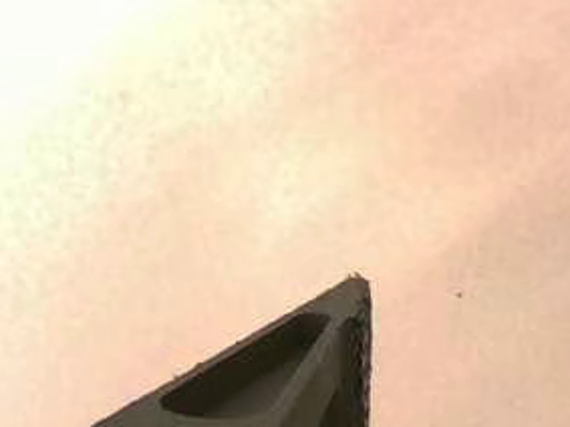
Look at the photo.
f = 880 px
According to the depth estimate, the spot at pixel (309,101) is 314 mm from the camera.
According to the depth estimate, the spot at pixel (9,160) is 343 mm from the camera.
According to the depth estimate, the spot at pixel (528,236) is 310 mm from the camera.
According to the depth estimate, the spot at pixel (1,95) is 337 mm from the camera.
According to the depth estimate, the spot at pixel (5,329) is 361 mm from the camera.
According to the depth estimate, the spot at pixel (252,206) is 328 mm from the camera.
